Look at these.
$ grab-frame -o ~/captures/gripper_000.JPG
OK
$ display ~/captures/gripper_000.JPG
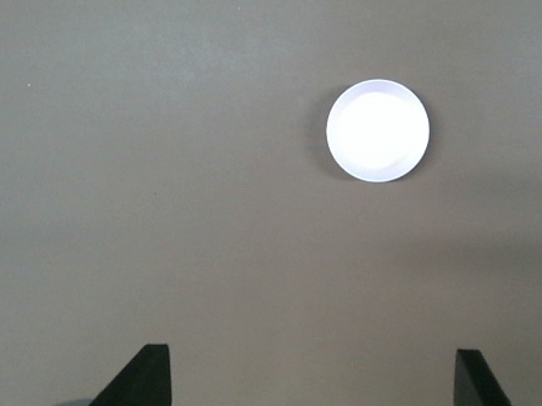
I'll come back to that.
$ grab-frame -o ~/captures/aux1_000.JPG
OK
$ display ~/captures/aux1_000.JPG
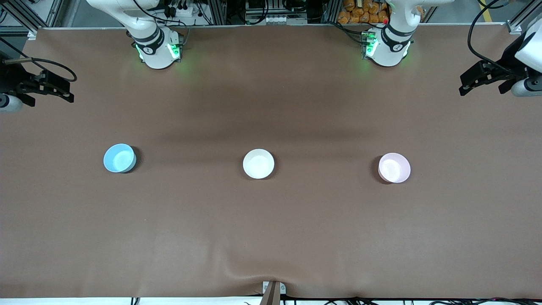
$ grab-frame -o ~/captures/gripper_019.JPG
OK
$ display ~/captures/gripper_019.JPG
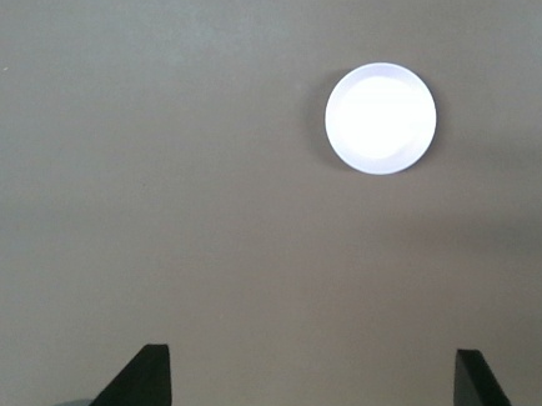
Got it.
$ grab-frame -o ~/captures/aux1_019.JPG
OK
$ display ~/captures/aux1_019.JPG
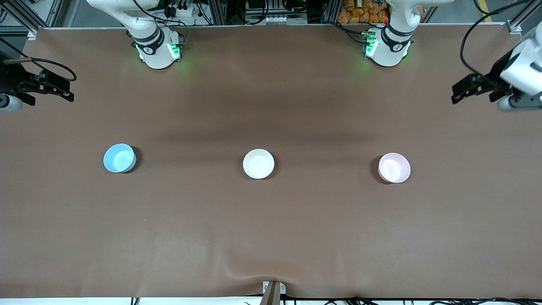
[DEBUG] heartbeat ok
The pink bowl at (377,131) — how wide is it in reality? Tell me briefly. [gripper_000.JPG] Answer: Something like 12.6 cm.
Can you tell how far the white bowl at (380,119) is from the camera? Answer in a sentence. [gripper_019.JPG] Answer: The depth is 56.1 cm.
